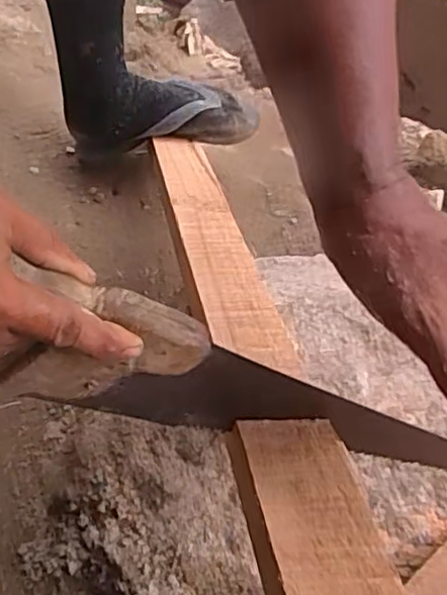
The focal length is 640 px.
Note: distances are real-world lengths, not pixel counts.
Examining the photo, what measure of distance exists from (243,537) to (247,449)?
16.1 cm

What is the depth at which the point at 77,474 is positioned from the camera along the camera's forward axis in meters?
0.499

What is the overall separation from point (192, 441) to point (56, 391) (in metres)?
0.167

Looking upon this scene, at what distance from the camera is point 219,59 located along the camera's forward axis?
4.141ft

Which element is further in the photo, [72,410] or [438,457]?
[72,410]

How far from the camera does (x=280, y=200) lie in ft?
2.960

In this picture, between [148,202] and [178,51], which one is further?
[178,51]

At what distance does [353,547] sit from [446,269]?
0.147m

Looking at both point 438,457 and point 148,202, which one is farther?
point 148,202

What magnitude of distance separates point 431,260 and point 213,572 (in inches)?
12.82

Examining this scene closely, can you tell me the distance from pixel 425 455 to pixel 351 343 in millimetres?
115

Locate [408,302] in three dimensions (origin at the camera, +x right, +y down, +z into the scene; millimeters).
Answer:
(77, 2, 285)

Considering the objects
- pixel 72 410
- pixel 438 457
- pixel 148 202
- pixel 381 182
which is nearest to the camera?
pixel 381 182

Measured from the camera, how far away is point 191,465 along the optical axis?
490mm

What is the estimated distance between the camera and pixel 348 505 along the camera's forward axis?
0.351 m

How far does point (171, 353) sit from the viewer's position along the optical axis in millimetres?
325

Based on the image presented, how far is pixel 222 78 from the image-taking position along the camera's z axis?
123.6 centimetres

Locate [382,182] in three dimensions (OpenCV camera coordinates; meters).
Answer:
(0.070, -0.052, 0.298)

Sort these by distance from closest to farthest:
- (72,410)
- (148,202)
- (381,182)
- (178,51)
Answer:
(381,182) → (72,410) → (148,202) → (178,51)

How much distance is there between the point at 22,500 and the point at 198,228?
0.980ft

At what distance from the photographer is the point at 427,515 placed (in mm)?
548

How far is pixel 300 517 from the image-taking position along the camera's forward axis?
1.119ft

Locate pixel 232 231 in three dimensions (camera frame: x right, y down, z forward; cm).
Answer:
(0.5, -6.3, 61.7)
